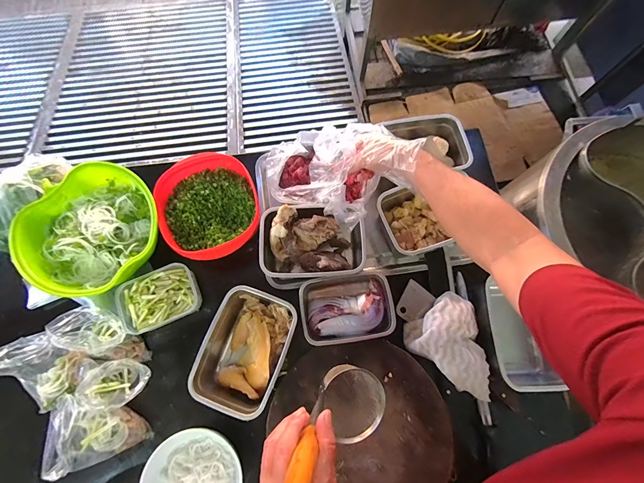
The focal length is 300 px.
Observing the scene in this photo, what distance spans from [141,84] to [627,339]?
2.132m

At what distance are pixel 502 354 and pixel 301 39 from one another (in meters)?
1.896

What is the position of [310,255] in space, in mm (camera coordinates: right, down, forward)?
(-24, 29, 623)

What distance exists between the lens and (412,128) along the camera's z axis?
2.379ft

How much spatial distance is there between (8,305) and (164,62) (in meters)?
1.590

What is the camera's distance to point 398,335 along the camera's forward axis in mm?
617

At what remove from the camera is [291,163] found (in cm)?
64.0

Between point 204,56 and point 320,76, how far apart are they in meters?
0.691

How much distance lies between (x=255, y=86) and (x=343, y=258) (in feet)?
4.531

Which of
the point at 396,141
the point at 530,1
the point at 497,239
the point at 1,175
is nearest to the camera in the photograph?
the point at 497,239

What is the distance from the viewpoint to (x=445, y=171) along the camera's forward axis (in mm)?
449

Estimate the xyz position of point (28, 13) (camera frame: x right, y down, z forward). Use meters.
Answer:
(-1.736, -1.347, 1.758)

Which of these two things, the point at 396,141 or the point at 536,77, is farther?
the point at 536,77

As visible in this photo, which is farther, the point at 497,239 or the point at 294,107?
the point at 294,107

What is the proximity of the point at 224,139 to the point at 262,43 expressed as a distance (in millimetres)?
706

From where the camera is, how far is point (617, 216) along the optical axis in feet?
2.073

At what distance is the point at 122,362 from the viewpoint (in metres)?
0.560

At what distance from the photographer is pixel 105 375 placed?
56.0 centimetres

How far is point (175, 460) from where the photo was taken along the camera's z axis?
1.747ft

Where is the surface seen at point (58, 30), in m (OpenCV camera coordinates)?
(-1.528, -1.223, 1.725)

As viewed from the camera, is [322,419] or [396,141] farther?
[396,141]

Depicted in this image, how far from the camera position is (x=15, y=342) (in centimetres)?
53.7

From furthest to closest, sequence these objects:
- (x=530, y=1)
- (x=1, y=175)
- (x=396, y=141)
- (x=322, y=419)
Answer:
1. (x=530, y=1)
2. (x=1, y=175)
3. (x=396, y=141)
4. (x=322, y=419)
